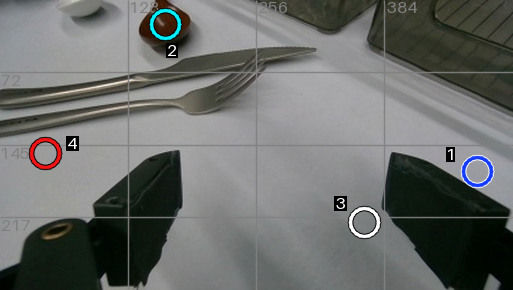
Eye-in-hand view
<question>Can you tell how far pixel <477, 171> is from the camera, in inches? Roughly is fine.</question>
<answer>5 inches.</answer>
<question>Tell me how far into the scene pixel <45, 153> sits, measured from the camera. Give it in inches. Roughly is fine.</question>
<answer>6 inches.</answer>
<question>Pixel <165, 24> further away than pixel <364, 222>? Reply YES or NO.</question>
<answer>YES.</answer>
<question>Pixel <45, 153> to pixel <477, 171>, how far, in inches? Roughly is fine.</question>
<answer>9 inches.</answer>
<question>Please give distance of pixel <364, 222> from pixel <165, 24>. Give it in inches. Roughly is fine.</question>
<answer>8 inches.</answer>
